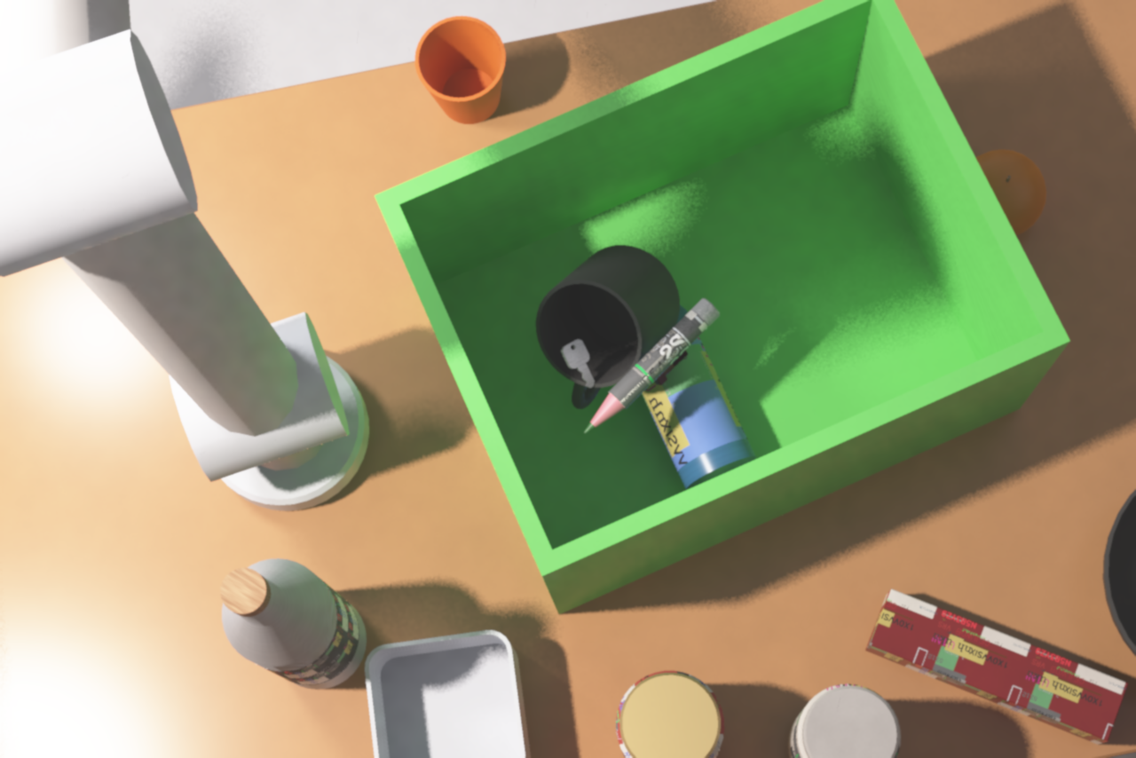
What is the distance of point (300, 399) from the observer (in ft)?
5.04

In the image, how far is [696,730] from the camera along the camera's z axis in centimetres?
151.4

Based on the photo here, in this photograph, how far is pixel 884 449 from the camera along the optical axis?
5.180ft

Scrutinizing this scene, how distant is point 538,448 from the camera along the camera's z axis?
5.556 ft

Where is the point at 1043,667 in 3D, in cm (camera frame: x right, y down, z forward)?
(35.8, 21.7, 159.8)

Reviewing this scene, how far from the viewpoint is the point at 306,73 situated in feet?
8.09

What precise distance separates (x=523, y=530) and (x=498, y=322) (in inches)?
11.83

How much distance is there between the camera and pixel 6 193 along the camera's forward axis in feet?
3.45

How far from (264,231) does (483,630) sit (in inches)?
14.86

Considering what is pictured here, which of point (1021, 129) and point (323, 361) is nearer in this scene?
point (323, 361)

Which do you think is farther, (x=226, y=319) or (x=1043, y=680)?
(x=1043, y=680)

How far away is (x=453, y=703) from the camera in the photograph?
5.416ft

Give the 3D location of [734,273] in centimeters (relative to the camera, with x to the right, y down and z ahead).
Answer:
(13.5, -8.5, 171.9)

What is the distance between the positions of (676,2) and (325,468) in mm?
998

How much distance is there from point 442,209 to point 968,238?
388 mm

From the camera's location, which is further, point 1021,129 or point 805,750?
point 1021,129

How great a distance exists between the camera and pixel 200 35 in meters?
2.48

